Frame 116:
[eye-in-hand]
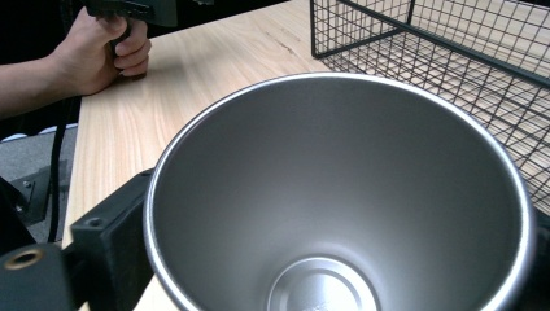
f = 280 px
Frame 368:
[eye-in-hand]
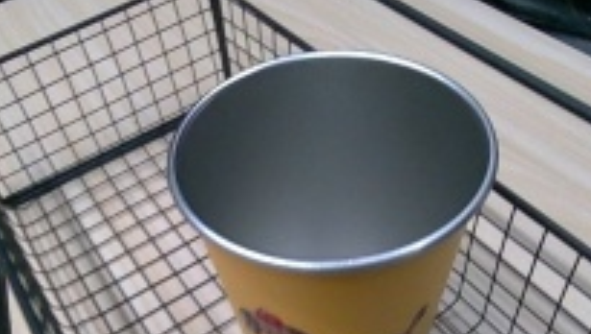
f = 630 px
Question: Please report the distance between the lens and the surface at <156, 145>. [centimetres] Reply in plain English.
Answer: About 35.1 cm.

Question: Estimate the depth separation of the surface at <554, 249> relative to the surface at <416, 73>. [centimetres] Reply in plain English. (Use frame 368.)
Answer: The gap is 9.1 cm.

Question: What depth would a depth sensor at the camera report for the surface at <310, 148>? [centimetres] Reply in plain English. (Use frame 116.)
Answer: Maybe 9.2 cm.

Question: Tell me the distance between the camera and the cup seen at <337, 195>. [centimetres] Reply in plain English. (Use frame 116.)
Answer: Estimated at 10.0 cm.

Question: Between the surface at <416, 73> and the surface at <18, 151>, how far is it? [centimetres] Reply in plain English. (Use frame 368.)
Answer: About 25.9 cm apart.

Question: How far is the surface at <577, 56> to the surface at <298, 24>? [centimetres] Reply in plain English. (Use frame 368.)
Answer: About 17.2 cm apart.

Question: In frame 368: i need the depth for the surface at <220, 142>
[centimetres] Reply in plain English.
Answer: The surface at <220, 142> sits about 19.0 cm away.

